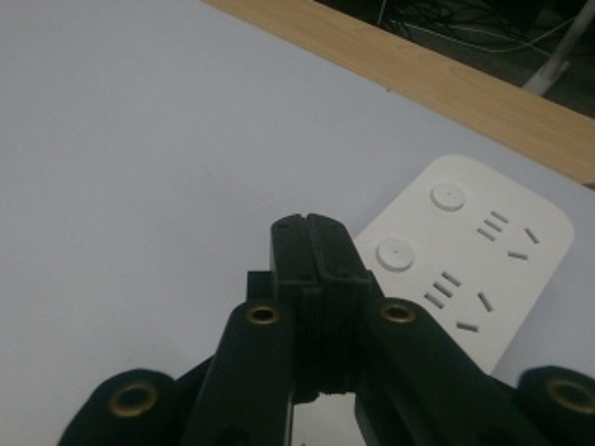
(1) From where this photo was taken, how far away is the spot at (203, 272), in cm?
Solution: 19.2
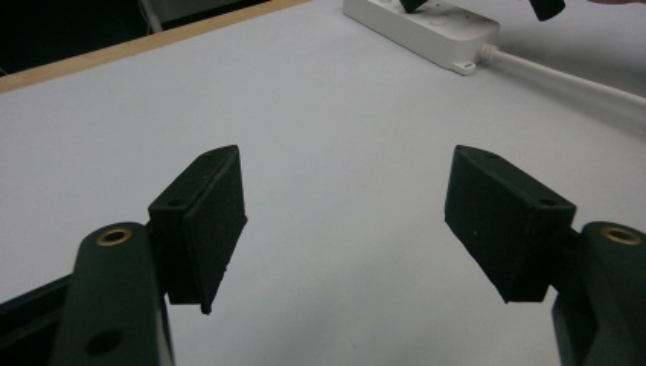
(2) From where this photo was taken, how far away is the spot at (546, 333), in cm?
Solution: 16.6
